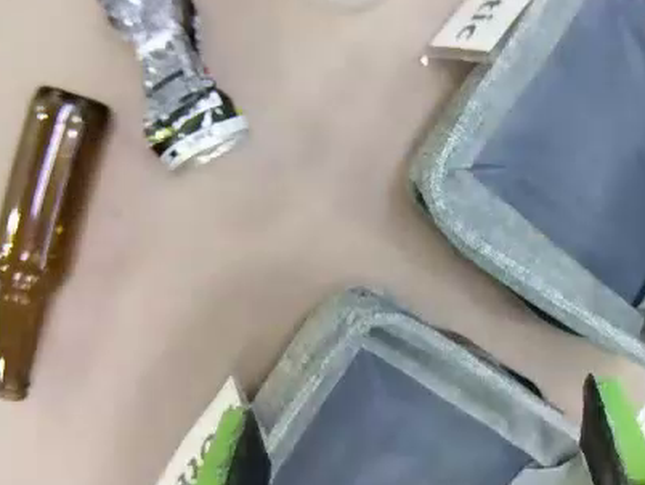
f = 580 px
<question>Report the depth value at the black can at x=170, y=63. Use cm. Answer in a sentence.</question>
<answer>The depth of the black can at x=170, y=63 is 31.7 cm.</answer>
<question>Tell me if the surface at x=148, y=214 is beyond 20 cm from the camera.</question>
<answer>yes</answer>
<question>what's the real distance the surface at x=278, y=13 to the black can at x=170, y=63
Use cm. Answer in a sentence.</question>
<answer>The black can at x=170, y=63 lies at a distance from the surface at x=278, y=13 of about 8.7 cm.</answer>
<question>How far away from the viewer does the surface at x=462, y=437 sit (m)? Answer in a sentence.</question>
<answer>The z-distance from the camera to the surface at x=462, y=437 is 0.388 m.</answer>
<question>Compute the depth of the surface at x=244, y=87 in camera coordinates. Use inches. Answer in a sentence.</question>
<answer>The range from the camera to the surface at x=244, y=87 is 14.4 in.</answer>
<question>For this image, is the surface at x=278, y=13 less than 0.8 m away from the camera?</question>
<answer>yes</answer>
